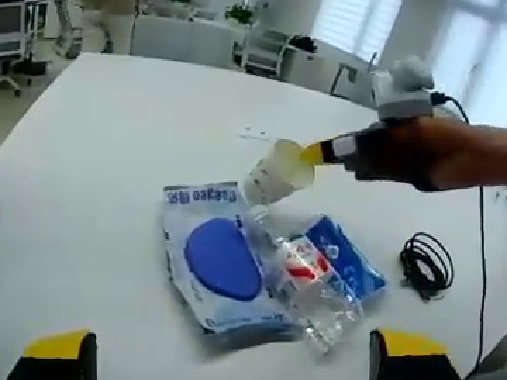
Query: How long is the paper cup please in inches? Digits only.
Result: 3.4
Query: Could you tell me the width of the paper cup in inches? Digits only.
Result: 2.1
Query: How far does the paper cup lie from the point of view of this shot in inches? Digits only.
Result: 13.8
